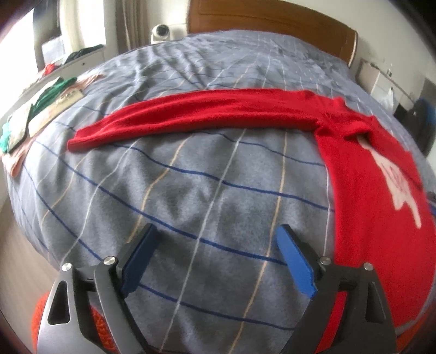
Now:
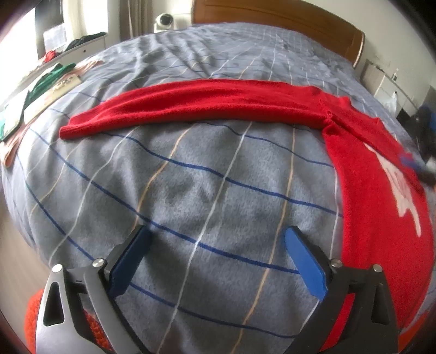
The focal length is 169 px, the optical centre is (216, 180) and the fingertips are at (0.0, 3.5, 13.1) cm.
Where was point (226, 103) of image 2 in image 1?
[221, 112]
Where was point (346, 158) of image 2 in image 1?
[338, 156]
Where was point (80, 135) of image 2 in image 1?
[88, 147]
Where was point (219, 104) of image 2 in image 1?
[215, 114]
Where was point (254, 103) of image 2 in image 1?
[248, 111]
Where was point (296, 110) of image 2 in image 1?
[288, 114]
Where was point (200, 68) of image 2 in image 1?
[196, 79]
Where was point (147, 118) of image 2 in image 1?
[150, 129]
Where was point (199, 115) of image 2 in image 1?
[196, 125]
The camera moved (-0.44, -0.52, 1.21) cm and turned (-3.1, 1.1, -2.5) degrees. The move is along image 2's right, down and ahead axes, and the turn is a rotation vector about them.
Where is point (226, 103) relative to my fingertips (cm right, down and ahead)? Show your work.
Same point in image 1: (221, 112)
Lens distortion: small
Without the rotation = (221, 112) rotated by (3.1, -1.1, 2.5) degrees = (221, 101)
Shift in x = 221 - 226 = -5 px, too small to triangulate
Depth ≈ 15.4 cm
Right of the camera ≈ 1.0 cm
Down from the camera ≈ -7.6 cm
Offset = (right, down, depth) - fingertips = (1.0, -7.6, 15.4) - (0.0, 3.5, 13.1) = (1.0, -11.1, 2.3) cm
Would closing now pinch that exact spot? no
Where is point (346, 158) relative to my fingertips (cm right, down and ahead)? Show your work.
Same point in image 1: (338, 156)
Lens distortion: too large to triangulate
Depth ≈ 14.2 cm
Right of the camera ≈ 14.1 cm
Down from the camera ≈ -2.4 cm
Offset = (right, down, depth) - fingertips = (14.1, -2.4, 14.2) - (0.0, 3.5, 13.1) = (14.1, -5.9, 1.1) cm
Would closing now pinch that exact spot? no
